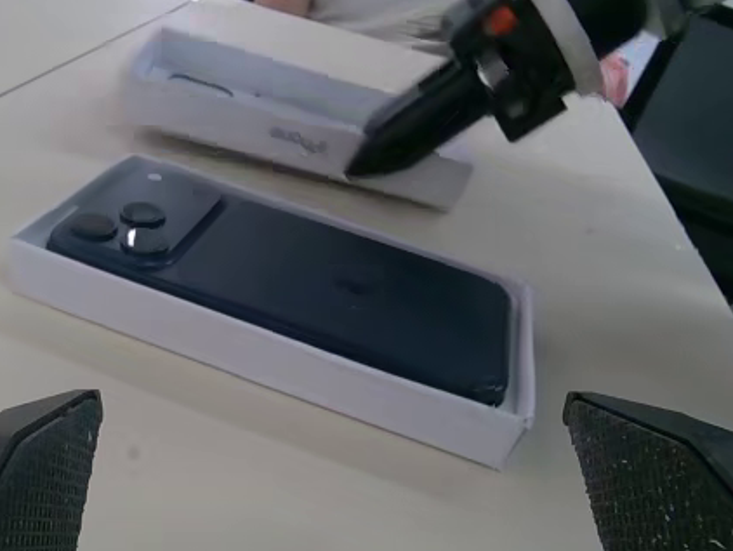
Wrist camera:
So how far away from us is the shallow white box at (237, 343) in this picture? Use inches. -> about 8.2 in
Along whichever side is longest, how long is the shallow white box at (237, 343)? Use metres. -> about 0.169 m
